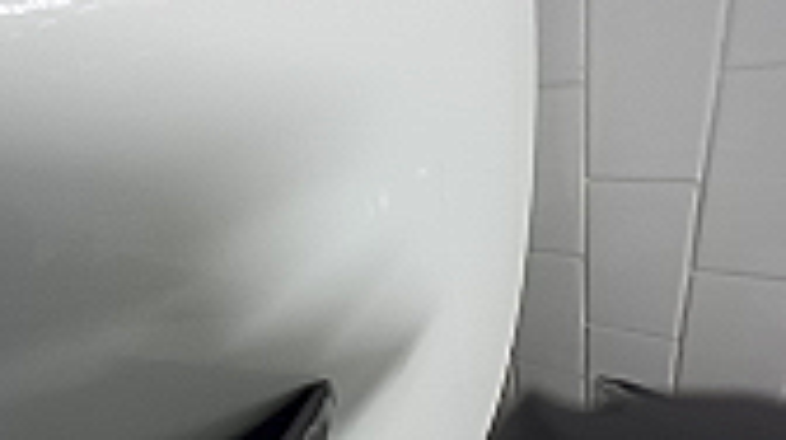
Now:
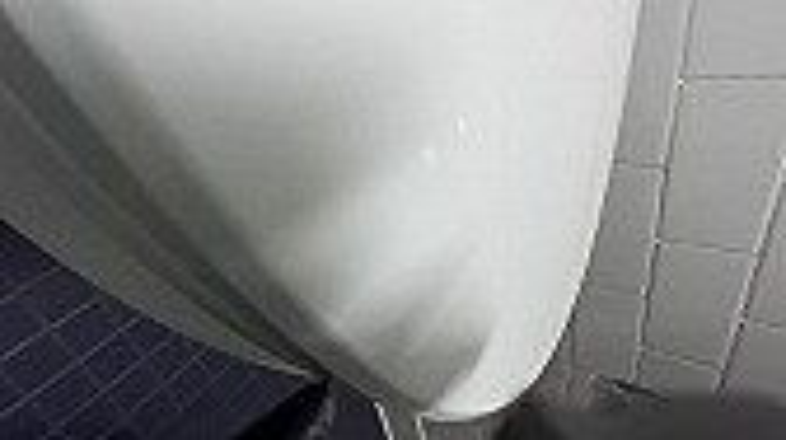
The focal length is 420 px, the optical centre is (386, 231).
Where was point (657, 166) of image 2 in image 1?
[577, 255]
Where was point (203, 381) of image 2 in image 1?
out of view
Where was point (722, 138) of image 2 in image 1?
[631, 232]
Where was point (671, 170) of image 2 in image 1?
[590, 259]
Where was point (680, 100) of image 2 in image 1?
[590, 197]
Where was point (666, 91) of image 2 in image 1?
[577, 189]
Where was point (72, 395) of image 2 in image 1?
out of view
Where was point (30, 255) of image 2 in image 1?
out of view
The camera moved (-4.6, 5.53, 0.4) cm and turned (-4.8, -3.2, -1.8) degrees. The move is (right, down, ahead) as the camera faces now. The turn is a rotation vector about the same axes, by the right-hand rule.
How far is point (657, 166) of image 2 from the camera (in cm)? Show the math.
Same point in image 1: (577, 255)
Lens distortion: small
Without the rotation = (577, 255) rotated by (4.8, 3.2, 1.8) degrees = (605, 226)
Shift in y = 226 − 166 = 60 px
Pixels from centre = 226 − 231 = -5 px
Depth = (focal length × move down − pixels from centre × move ahead) / shift = (420 × 5.53 − (-5) × 0.4) / 60 = (2322.6 − (-2)) / 60 = 2324.6 / 60 = 38.7 cm
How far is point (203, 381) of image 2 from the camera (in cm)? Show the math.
Same point in image 1: out of view, so can't triangulate
Depth ≈ 59.3 cm
